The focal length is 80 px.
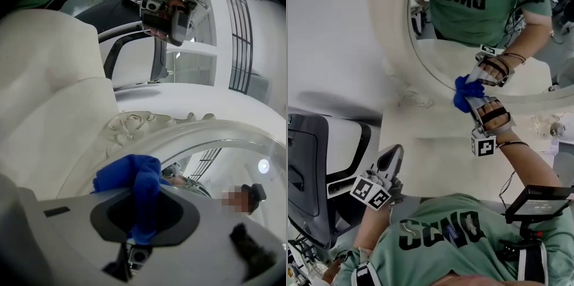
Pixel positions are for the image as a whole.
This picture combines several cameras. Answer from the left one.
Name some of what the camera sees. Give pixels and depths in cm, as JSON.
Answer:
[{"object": "blue cloth", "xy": [137, 182], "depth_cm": 8.6}]

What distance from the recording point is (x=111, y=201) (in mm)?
64

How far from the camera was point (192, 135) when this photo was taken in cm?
14.8

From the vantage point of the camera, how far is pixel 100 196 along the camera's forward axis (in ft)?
0.224

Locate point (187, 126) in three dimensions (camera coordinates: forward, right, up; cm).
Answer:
(16.3, 9.5, 3.5)

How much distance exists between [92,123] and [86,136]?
0.036 metres

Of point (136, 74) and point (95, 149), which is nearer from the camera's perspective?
point (95, 149)

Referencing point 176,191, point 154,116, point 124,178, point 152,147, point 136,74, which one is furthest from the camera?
point 136,74

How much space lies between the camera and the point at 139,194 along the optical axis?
8.1 centimetres

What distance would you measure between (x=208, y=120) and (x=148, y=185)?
8.47 inches

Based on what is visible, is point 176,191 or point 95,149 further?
point 95,149

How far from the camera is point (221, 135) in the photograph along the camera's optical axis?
6.20 inches

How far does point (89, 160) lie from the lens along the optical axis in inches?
6.04

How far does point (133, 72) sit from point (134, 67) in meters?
0.030

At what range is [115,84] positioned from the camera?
507 mm

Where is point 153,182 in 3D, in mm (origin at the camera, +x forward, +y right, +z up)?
(83, 11, -40)

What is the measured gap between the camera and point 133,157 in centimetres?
11.4

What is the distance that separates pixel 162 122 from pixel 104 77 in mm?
379
